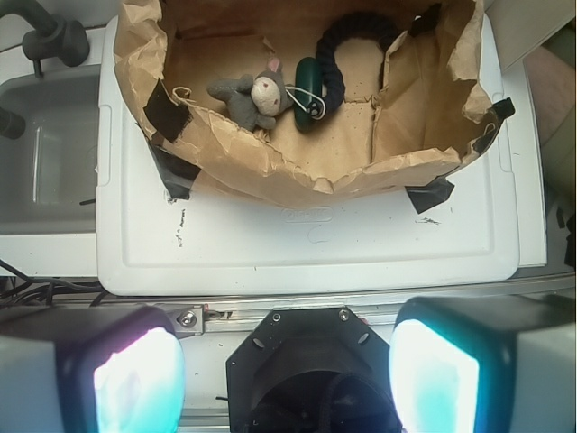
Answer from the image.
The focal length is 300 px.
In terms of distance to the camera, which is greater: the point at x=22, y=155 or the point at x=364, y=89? point at x=22, y=155
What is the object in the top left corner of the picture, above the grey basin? It is a dark grey faucet.
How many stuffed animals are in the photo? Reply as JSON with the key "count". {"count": 1}
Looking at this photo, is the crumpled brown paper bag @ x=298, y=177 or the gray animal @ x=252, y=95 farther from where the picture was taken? gray animal
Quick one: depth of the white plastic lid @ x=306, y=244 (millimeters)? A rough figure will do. 275
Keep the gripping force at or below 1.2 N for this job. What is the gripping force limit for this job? The gripping force limit is 1.2 N.
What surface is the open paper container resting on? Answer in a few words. A white plastic lid
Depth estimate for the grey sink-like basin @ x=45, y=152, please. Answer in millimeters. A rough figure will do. 361
